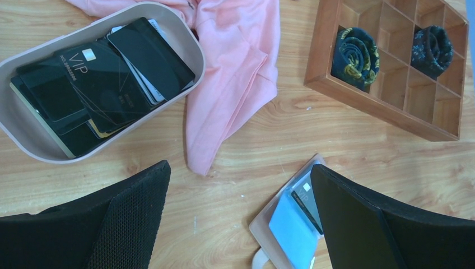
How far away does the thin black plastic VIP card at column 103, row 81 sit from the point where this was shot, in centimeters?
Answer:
Estimated at 23.8 cm.
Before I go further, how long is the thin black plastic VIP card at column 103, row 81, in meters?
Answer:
Roughly 0.086 m at its longest.
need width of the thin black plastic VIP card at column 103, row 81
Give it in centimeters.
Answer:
My estimate is 5.4 cm.
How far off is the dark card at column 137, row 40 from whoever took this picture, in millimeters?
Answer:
254 mm or so.
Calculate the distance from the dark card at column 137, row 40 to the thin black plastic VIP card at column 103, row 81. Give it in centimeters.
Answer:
approx 5.6 cm
